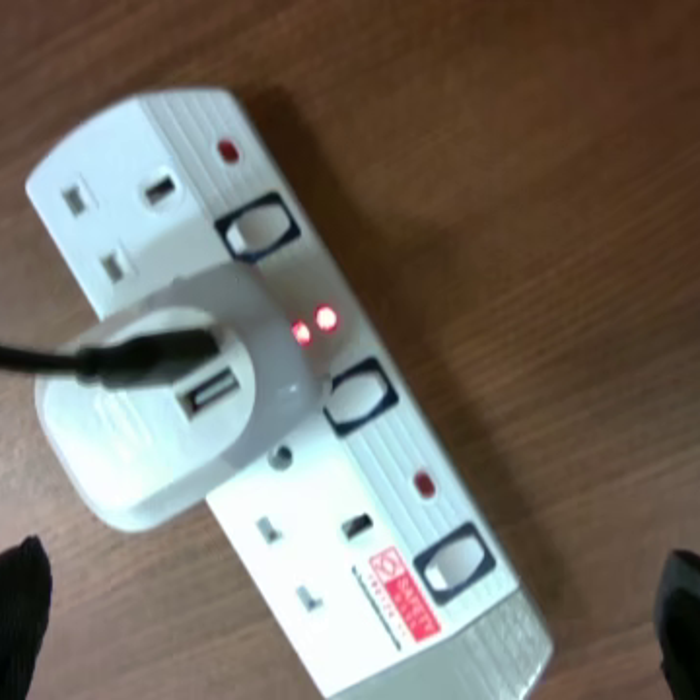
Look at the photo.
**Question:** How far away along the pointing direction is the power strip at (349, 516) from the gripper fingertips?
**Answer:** 6.7 cm

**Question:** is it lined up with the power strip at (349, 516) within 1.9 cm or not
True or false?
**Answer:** false

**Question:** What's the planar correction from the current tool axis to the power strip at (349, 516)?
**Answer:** left: 0.2 cm, down: 4.3 cm

